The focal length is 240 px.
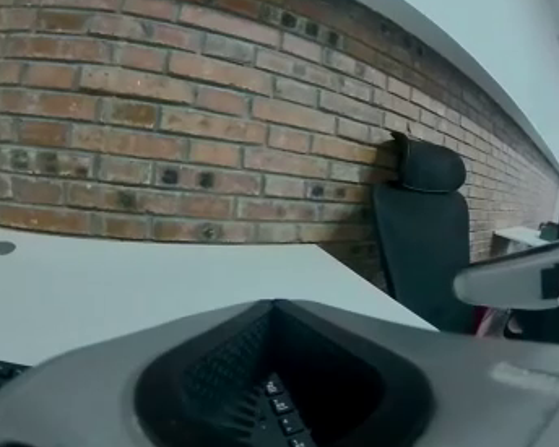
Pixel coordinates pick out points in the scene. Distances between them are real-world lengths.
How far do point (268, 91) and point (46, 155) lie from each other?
0.50m

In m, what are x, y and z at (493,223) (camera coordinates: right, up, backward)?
(1.296, -0.043, -1.250)

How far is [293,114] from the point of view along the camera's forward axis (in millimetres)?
547

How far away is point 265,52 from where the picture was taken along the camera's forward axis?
1.550 feet

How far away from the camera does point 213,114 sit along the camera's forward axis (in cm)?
47.3

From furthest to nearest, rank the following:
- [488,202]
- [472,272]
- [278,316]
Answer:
[488,202] → [472,272] → [278,316]

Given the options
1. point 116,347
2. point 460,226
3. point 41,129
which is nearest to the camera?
point 116,347

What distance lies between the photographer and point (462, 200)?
75.6 cm

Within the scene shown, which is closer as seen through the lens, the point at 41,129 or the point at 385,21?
the point at 41,129

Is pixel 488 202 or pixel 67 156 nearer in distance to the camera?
pixel 67 156

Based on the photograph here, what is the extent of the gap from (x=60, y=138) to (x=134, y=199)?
19.5 centimetres

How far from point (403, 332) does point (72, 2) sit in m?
0.68

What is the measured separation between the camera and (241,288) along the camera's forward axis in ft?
1.35

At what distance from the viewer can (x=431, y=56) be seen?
27.10 inches

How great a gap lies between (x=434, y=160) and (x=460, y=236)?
281mm

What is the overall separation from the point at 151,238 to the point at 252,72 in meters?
0.43

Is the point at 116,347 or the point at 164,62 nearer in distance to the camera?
the point at 116,347

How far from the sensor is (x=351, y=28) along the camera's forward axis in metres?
0.54

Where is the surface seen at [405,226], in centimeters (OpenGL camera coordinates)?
(31.7, -1.4, -59.0)

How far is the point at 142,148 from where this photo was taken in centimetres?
43.5

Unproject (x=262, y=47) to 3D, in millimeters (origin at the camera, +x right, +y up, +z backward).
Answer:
(-35, 395, -466)

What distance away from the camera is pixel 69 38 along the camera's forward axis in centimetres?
29.9

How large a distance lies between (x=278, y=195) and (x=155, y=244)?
306 millimetres
